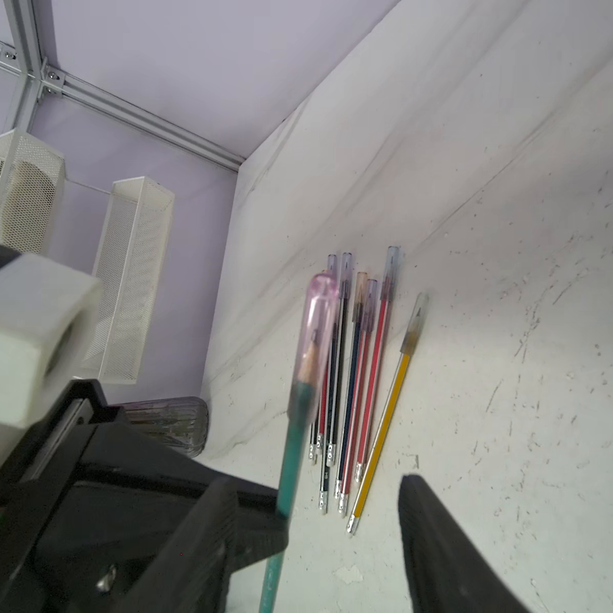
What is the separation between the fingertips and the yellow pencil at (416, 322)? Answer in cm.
Approximately 19.8 cm.
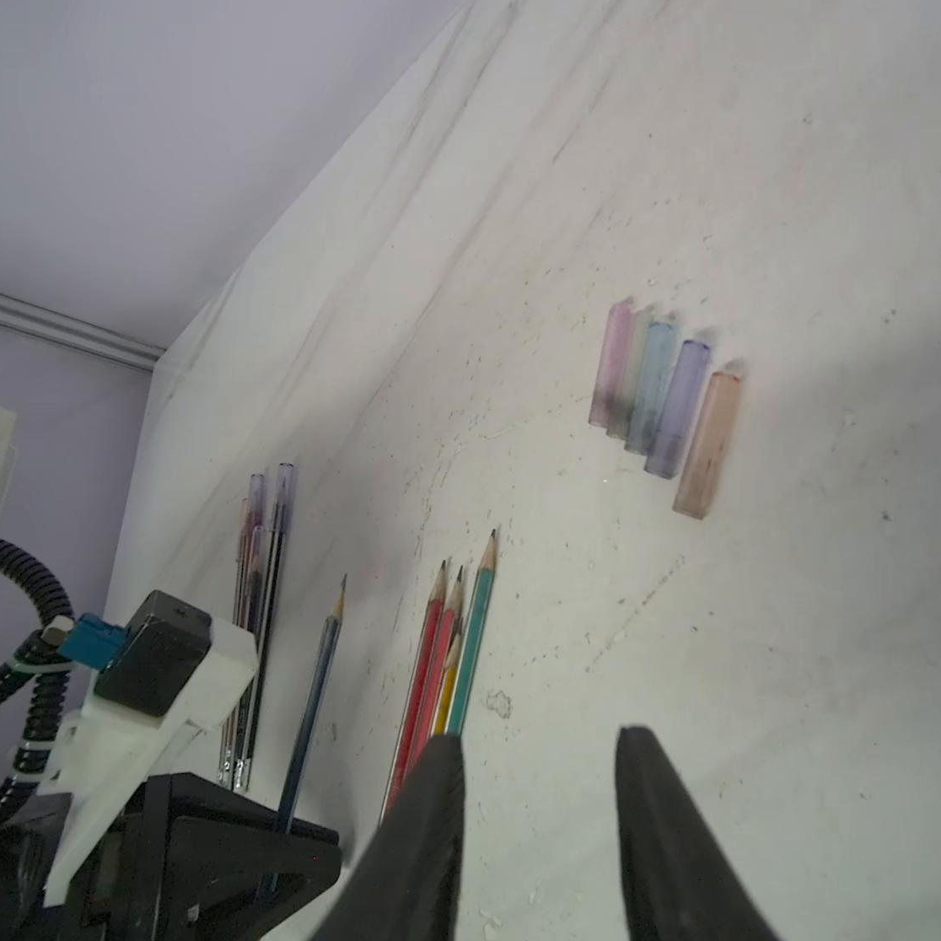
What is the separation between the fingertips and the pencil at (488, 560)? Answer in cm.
Approximately 15.8 cm.
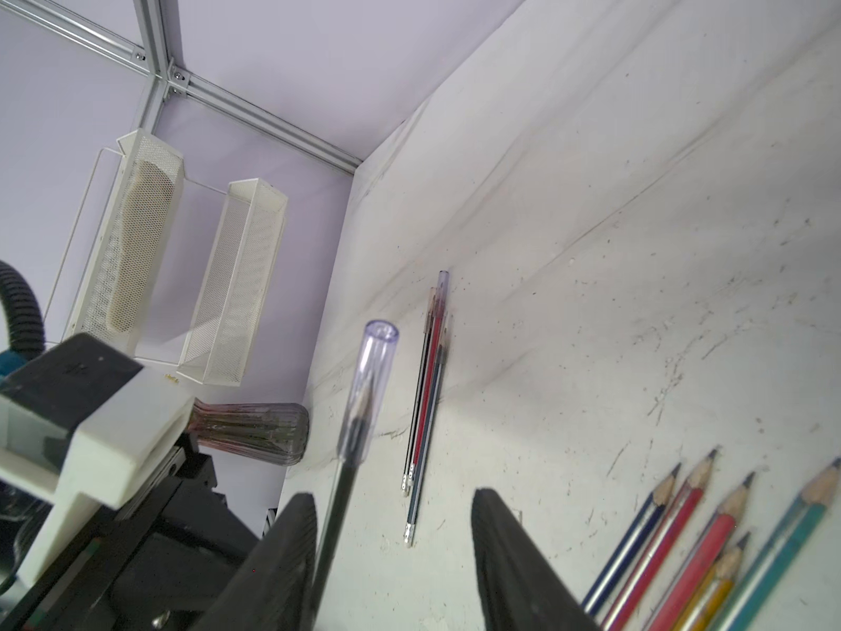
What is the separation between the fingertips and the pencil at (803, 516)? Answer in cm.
Approximately 15.5 cm.
